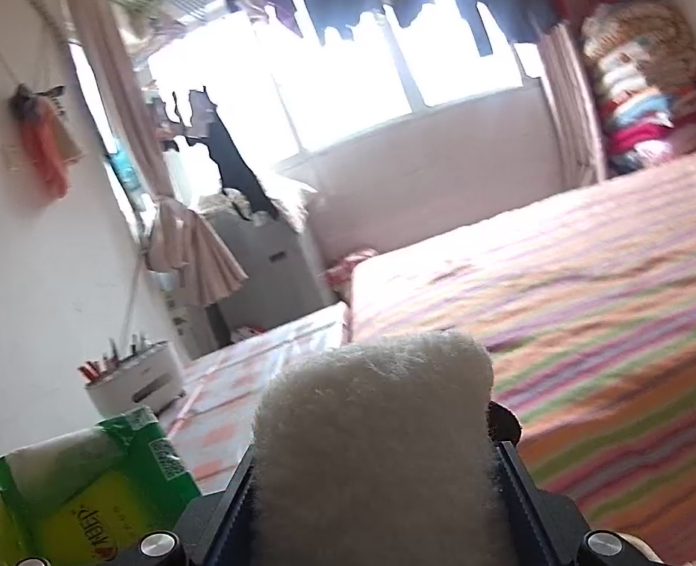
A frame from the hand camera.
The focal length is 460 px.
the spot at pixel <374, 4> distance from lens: 213 centimeters.
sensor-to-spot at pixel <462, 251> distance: 117 centimeters.
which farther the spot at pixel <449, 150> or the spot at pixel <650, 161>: The spot at pixel <449, 150>.
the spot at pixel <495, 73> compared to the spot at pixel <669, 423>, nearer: The spot at pixel <669, 423>.
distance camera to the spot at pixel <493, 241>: 115 centimeters.
